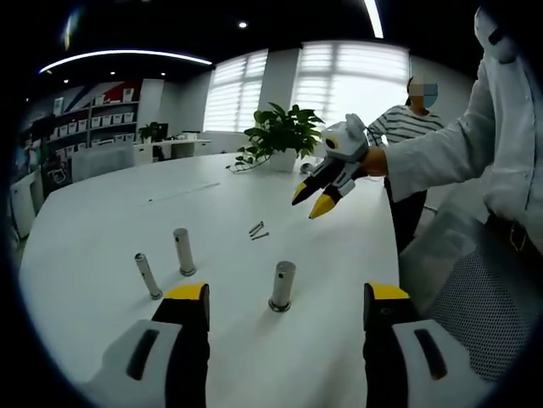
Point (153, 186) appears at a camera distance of 49.7 cm.
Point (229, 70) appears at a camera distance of 301.3 cm.
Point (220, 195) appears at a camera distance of 49.6 cm.
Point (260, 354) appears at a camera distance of 13.0 cm.
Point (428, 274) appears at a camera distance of 21.8 cm.
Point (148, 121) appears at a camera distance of 355.2 cm.
